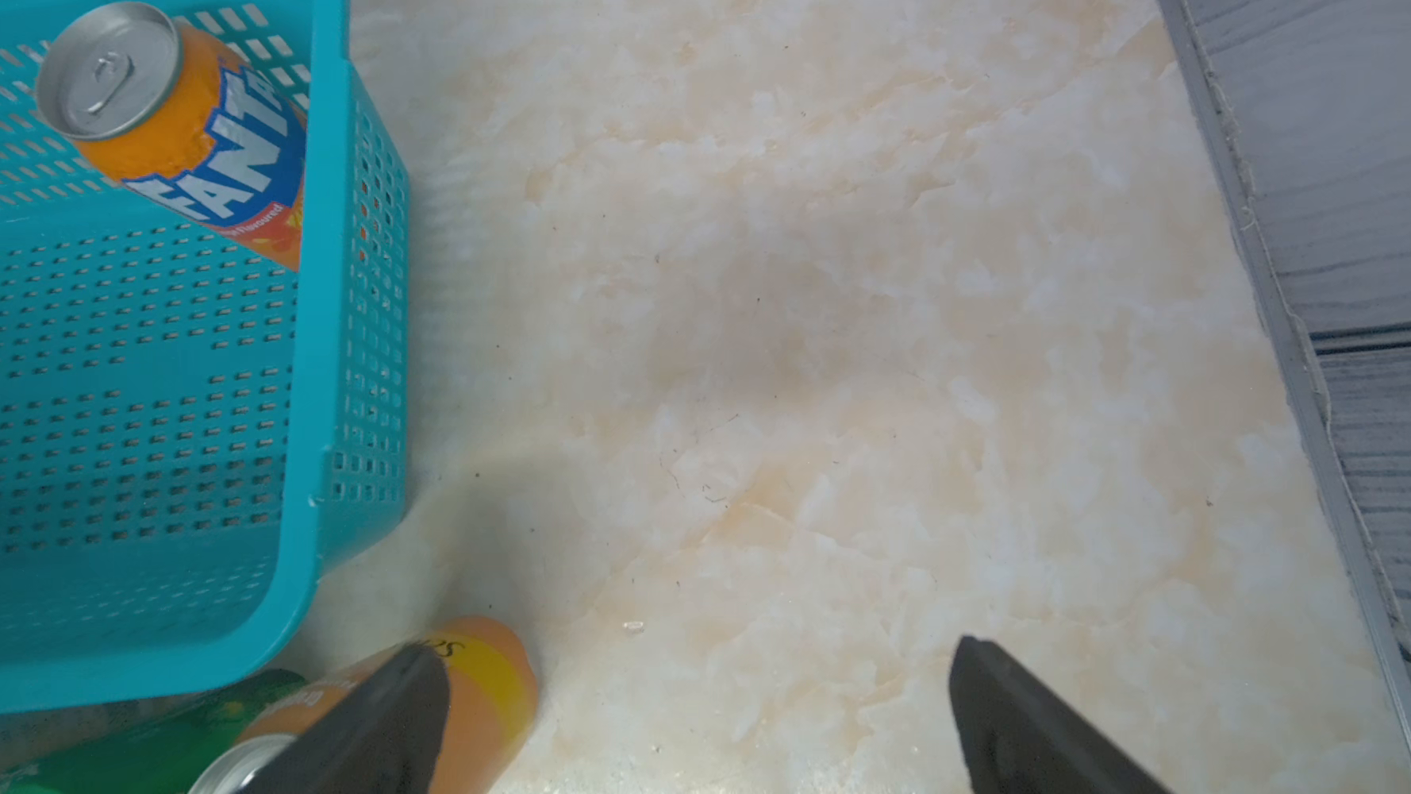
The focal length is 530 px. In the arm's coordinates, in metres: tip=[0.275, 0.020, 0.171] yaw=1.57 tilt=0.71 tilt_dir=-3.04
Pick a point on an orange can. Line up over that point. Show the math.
Orange can: at (163, 107)
Spot straight below the gripper: (731, 550)
Offset right in the image ~ -0.198 m
Offset up in the image ~ 0.147 m
Image right, in the arm's axes = (cos(yaw), sin(yaw)) = (cos(1.57), sin(1.57)) = (0.001, 1.000)
Image up, in the arm's axes = (-sin(yaw), cos(yaw)) = (-1.000, 0.001)
Move = offset right * image right + offset up * image up = -0.198 * (0.001, 1.000) + 0.147 * (-1.000, 0.001) = (-0.147, -0.198) m
Target = tip + move = (0.275, 0.020) + (-0.147, -0.198) = (0.128, -0.178) m
Length of the move = sqrt((-0.147)**2 + (-0.198)**2) = 0.247 m
Lined up to begin with (within 0.02 m)? 0.247 >= 0.02, so no
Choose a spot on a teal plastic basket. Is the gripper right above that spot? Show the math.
Teal plastic basket: at (179, 385)
Spot straight below the gripper: (731, 550)
Offset right in the image ~ -0.302 m
Offset up in the image ~ 0.075 m
Image right, in the arm's axes = (cos(yaw), sin(yaw)) = (cos(1.57), sin(1.57)) = (0.001, 1.000)
Image up, in the arm's axes = (-sin(yaw), cos(yaw)) = (-1.000, 0.001)
Move = offset right * image right + offset up * image up = -0.302 * (0.001, 1.000) + 0.075 * (-1.000, 0.001) = (-0.075, -0.302) m
Target = tip + move = (0.275, 0.020) + (-0.075, -0.302) = (0.200, -0.282) m
Length of the move = sqrt((-0.075)**2 + (-0.302)**2) = 0.311 m
Lined up (within 0.02 m)? 0.311 >= 0.02, so no
